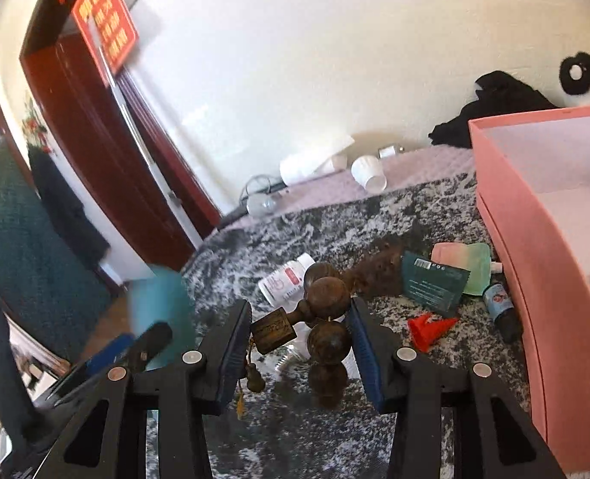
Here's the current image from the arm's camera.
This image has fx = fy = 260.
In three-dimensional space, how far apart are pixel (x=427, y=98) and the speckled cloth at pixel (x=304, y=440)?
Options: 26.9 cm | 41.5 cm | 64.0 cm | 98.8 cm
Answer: 64.0 cm
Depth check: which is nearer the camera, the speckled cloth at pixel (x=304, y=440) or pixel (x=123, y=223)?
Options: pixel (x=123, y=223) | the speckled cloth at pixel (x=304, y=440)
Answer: the speckled cloth at pixel (x=304, y=440)
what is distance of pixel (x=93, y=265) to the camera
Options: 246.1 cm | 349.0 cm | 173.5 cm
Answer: 173.5 cm
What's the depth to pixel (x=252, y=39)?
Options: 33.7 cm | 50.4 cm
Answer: 50.4 cm
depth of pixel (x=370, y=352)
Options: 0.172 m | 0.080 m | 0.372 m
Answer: 0.080 m
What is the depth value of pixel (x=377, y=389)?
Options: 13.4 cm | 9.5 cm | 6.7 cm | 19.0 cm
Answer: 6.7 cm
